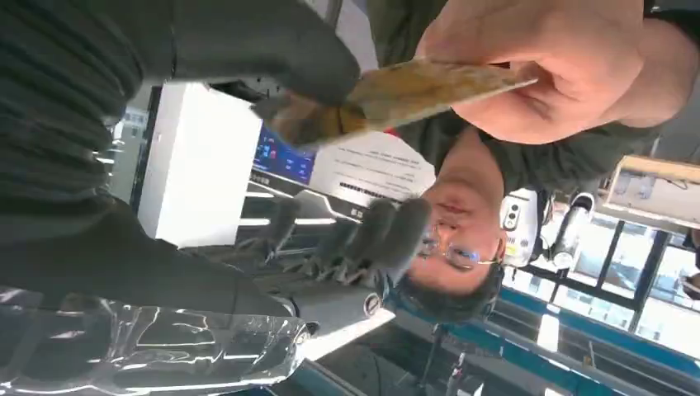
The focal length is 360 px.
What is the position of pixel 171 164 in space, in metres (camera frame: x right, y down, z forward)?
(-1.619, -0.326, 3.213)

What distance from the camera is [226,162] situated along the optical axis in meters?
3.70

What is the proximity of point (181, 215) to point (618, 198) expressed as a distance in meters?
3.51

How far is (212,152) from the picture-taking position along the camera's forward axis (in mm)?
3536

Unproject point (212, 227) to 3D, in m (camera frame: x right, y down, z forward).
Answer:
(-1.450, 0.281, 3.747)

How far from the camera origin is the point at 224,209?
3815 millimetres

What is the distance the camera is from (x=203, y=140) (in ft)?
11.25

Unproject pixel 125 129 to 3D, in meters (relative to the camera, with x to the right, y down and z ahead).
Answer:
(-2.189, -0.698, 3.454)

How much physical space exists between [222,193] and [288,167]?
17.246 feet

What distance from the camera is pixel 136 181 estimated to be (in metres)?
3.45

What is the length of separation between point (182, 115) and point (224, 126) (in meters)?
0.46

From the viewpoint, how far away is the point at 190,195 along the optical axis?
3441 mm

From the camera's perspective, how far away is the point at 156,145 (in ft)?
10.97

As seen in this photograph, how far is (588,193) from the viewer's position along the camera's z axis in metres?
1.67

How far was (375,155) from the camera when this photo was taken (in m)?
7.83
